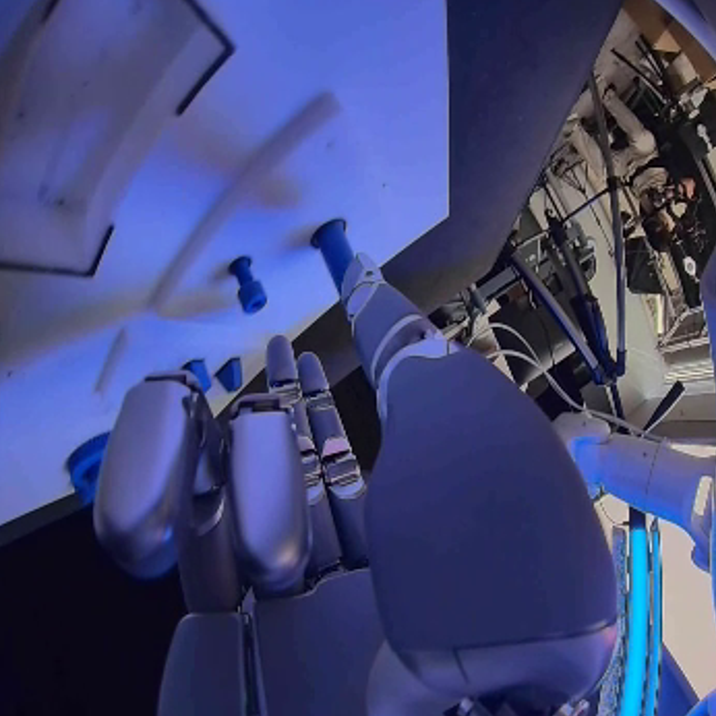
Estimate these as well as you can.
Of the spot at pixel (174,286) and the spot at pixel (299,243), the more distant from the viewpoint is the spot at pixel (299,243).
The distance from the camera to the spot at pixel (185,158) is 7.6 centimetres.
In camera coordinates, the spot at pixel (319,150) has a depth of 10.5 centimetres.
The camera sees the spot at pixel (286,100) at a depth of 8.1 centimetres.
